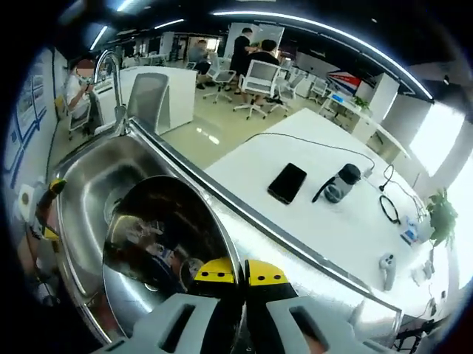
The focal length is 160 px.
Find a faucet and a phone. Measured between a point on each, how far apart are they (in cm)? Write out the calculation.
Faucet: at (120, 108), depth ≈ 33.3 cm
Phone: at (284, 187), depth ≈ 43.7 cm
Difference in the image plane ≈ 55.7 cm
Depth difference = 43.7 - 33.3 = 10.4 cm
Straight-line distance = √(difference in the image plane² + depth difference²) = √(55.7² + 10.4²) = 56.7 cm
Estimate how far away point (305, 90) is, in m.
4.239
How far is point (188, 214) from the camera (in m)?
0.149
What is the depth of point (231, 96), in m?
3.037
